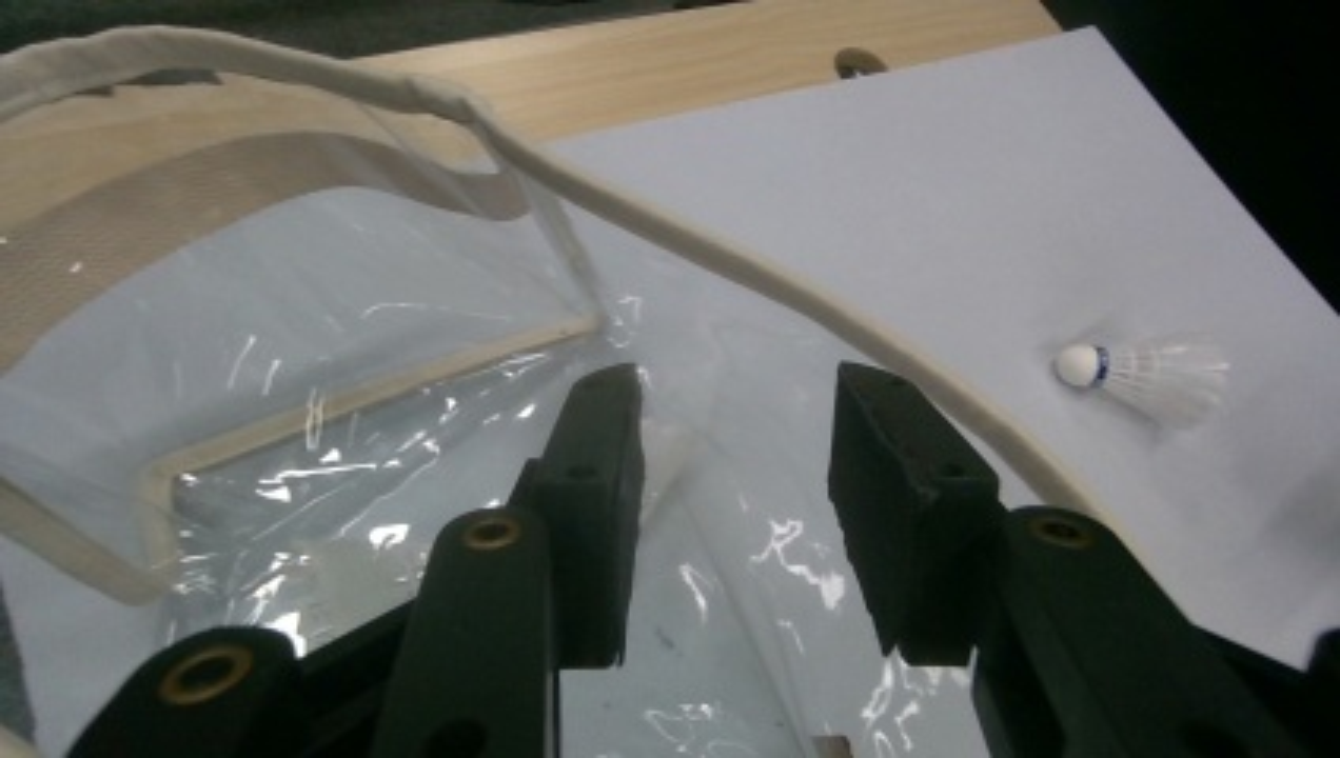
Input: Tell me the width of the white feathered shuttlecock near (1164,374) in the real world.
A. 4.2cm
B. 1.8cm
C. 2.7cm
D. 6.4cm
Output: A
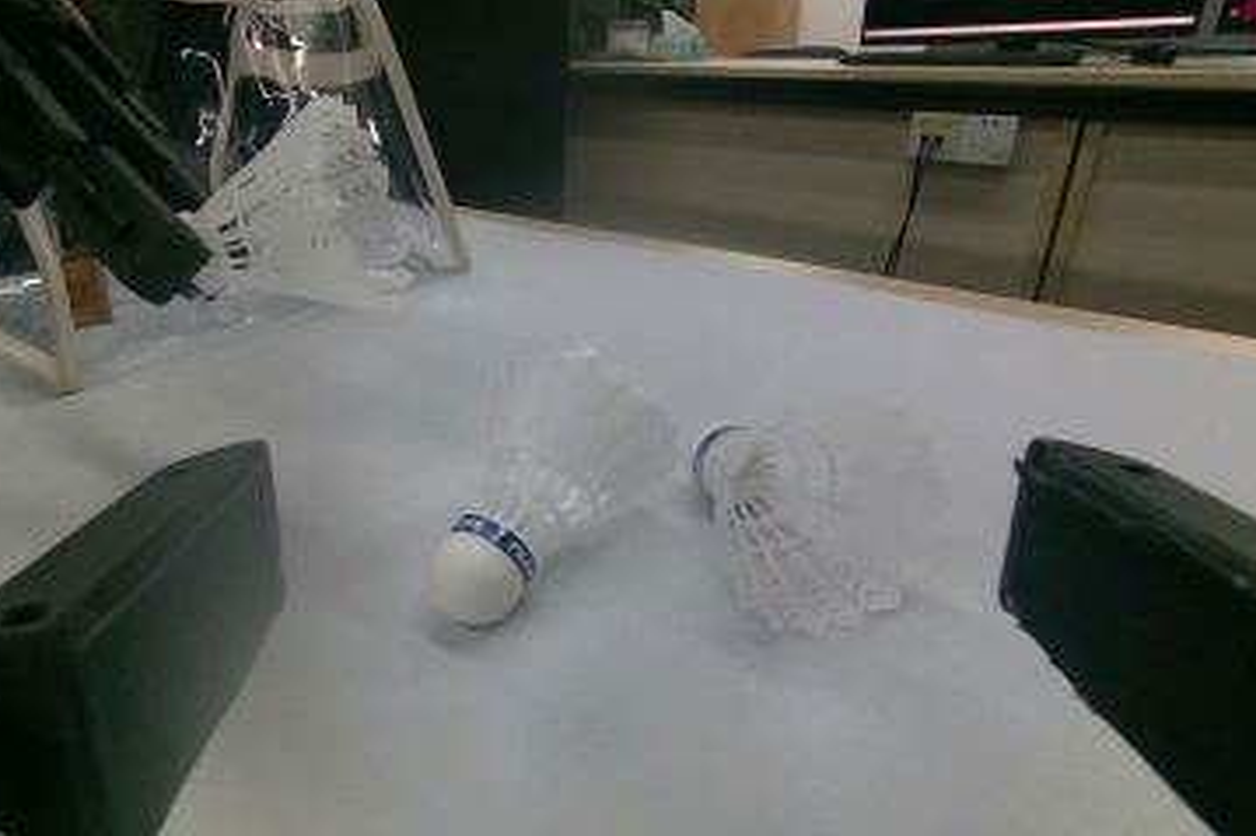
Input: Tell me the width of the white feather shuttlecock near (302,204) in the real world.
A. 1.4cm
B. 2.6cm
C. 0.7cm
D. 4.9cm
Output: D
